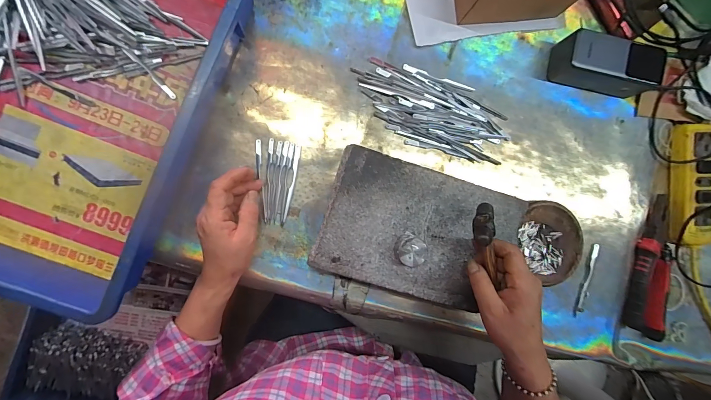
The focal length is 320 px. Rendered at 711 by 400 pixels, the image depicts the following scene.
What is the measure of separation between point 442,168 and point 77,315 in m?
0.456

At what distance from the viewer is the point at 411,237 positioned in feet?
1.197

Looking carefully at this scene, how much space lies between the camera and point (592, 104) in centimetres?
46.5

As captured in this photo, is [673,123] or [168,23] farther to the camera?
[673,123]

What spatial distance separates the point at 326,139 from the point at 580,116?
365 mm

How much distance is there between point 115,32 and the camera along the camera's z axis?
1.255 ft

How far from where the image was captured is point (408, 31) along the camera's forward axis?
1.436ft

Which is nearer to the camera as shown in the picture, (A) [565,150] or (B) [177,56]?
(B) [177,56]

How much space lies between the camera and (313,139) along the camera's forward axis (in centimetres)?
43.0

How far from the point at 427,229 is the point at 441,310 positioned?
0.139 meters

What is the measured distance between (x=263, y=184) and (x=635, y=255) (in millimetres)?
554

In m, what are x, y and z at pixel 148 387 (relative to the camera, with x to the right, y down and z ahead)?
(-0.225, 0.205, 0.351)

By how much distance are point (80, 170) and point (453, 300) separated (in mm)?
484

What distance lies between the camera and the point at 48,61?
0.383 m

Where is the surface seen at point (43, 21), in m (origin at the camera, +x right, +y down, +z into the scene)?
(-0.360, -0.206, 0.372)

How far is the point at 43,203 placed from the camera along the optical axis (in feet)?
1.275

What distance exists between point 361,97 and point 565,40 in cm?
28.2

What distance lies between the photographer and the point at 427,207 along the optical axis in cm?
38.9

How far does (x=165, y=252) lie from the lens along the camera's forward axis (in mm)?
421

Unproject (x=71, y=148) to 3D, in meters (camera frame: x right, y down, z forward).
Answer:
(-0.349, -0.063, 0.395)

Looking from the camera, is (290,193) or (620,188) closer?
(290,193)
